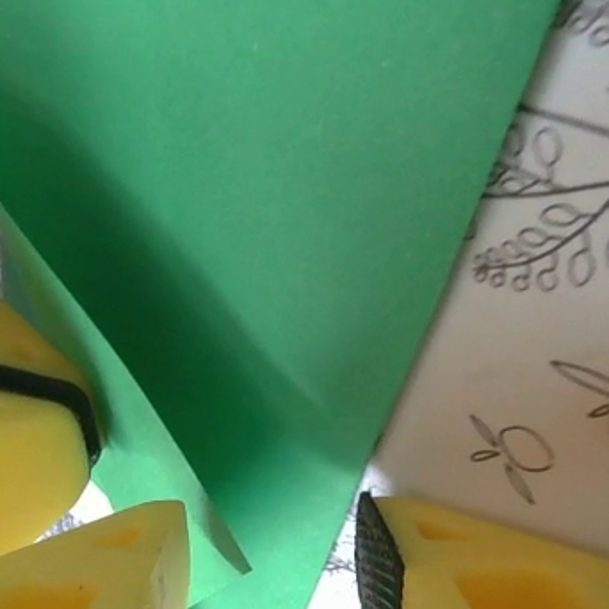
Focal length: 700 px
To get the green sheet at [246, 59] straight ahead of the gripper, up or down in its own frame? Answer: Up.
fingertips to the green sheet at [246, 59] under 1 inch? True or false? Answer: False.
